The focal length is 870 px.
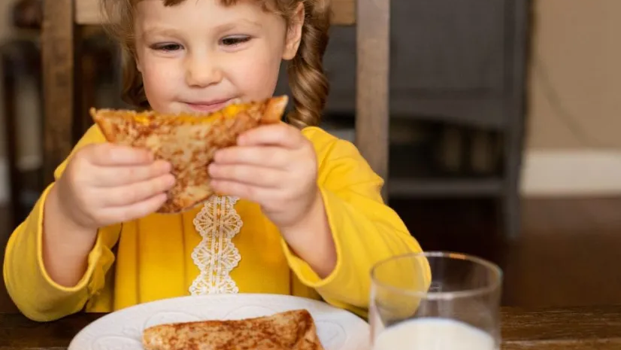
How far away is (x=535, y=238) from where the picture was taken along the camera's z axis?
3.04 m

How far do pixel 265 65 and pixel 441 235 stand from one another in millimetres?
2049

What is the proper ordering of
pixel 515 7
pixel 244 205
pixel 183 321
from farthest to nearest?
pixel 515 7 → pixel 244 205 → pixel 183 321

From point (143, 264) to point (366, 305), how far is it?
0.37m

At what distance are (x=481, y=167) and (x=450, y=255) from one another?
3.05 m

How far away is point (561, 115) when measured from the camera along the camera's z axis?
3588 millimetres

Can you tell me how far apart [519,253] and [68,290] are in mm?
2216

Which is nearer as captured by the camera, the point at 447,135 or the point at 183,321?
the point at 183,321

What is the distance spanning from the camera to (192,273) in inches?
44.0

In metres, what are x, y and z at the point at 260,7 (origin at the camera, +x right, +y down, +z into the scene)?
(-0.06, -0.21, 1.08)

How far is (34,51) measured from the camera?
321cm

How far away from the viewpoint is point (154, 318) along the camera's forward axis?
0.84 m

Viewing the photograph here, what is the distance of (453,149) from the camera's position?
365cm

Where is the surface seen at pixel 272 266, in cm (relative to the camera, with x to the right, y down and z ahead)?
(-5, 12, 112)

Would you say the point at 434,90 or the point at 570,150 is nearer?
the point at 434,90

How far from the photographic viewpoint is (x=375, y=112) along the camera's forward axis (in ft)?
3.76

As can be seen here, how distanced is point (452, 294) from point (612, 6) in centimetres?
320

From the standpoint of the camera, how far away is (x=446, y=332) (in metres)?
0.64

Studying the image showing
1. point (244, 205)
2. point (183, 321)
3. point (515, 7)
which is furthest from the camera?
point (515, 7)

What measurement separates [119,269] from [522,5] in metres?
2.20

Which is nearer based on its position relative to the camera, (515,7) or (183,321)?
(183,321)

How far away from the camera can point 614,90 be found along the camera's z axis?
3.59 metres

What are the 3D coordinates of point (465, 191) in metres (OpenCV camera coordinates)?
(0.57, 0.06, 3.23)
